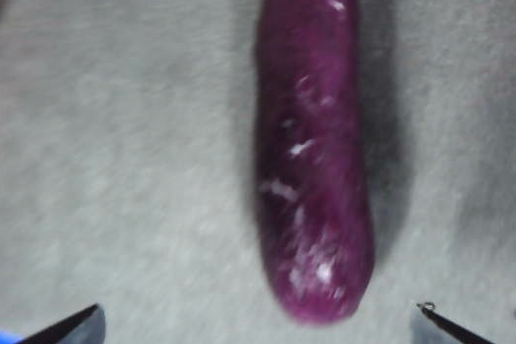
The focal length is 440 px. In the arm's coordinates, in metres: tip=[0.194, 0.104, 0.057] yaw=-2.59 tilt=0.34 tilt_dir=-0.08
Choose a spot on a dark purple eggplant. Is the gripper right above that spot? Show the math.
Dark purple eggplant: at (314, 219)
Going straight down, the gripper lands at: (276, 297)
Gap right in the picture ≈ 0.013 m
Gap up in the picture ≈ 0.028 m
Picture right, in the arm's axes = (cos(yaw), sin(yaw)) = (cos(-2.59), sin(-2.59)) = (-0.852, -0.524)
Picture up, in the arm's axes = (-sin(yaw), cos(yaw)) = (0.524, -0.852)
Move = gap right · picture right + gap up · picture up = 0.013 · (-0.852, -0.524) + 0.028 · (0.524, -0.852) = (0.004, -0.031) m
New position = tip + move = (0.194, 0.104) + (0.004, -0.031) = (0.198, 0.073) m
Length of the move = √(0.004² + (-0.031)²) = 0.031 m
Lined up (within 0.02 m)? 0.031 ≥ 0.02, so no
